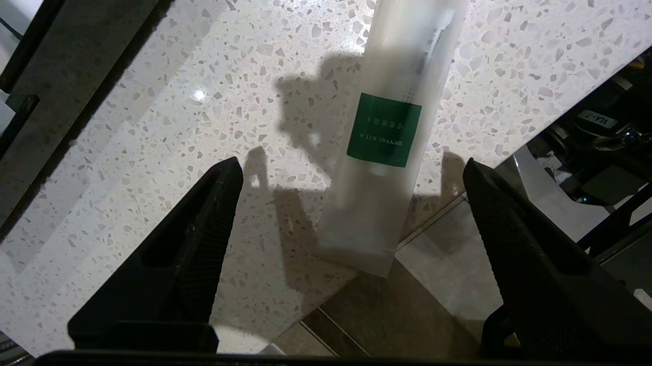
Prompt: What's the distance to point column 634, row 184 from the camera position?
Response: That's 0.804 m.

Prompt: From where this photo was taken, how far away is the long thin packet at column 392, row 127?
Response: That's 0.146 m.

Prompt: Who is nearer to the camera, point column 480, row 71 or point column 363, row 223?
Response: Point column 480, row 71, I think.

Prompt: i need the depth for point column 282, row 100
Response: Depth: 0.162 m.

